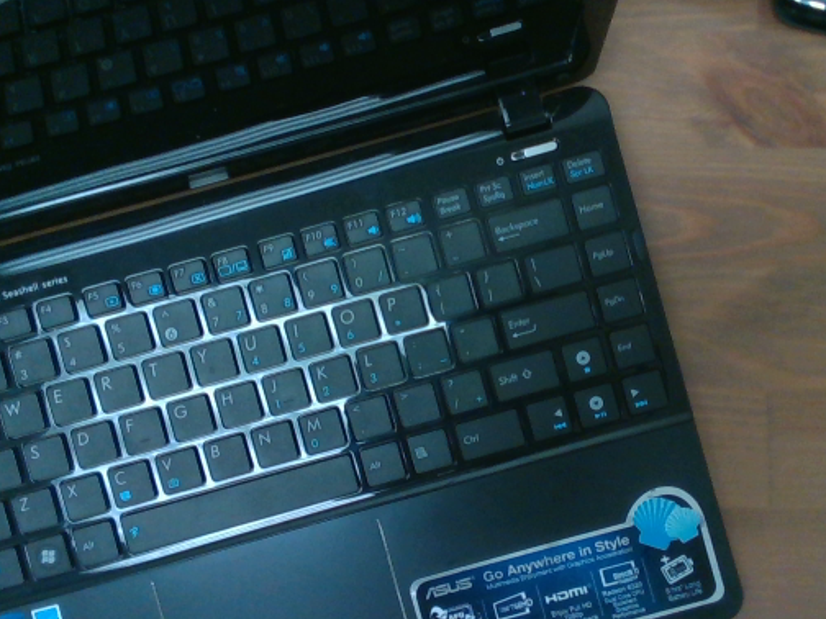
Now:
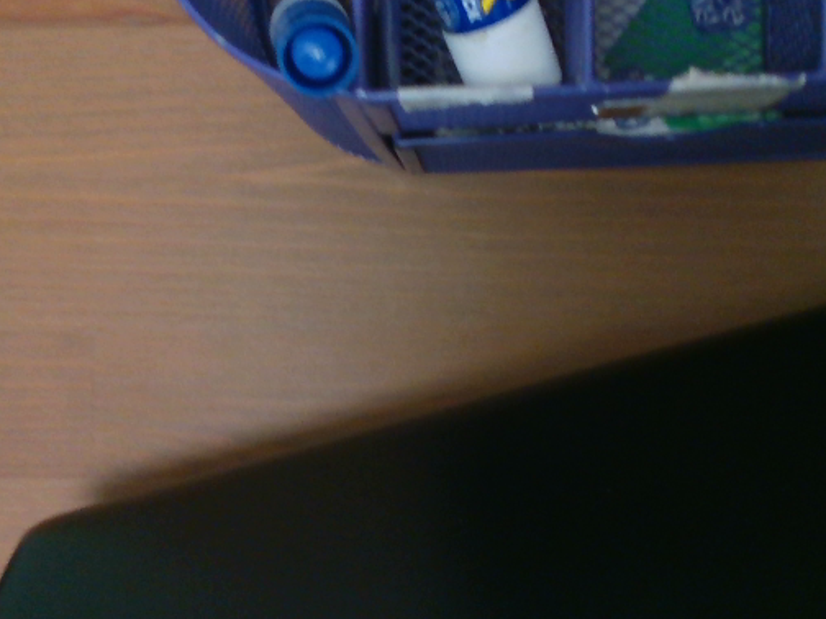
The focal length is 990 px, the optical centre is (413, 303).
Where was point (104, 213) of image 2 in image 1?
out of view
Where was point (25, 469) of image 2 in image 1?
out of view
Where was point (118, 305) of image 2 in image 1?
out of view
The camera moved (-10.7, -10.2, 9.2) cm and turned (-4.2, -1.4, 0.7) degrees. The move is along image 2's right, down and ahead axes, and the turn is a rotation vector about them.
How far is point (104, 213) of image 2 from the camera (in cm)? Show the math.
Match in image 1: out of view, so can't triangulate
Depth ~ 26.9 cm
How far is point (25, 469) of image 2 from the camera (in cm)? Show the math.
Match in image 1: out of view, so can't triangulate
Depth ~ 27.1 cm
